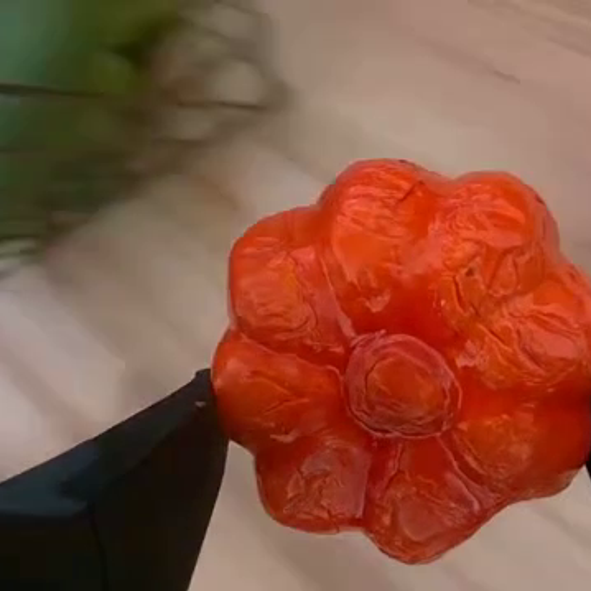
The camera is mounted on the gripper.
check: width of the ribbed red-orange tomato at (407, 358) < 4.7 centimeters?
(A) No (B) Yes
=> (A) No
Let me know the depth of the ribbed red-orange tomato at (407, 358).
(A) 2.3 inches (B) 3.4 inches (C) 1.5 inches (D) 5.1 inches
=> (B) 3.4 inches
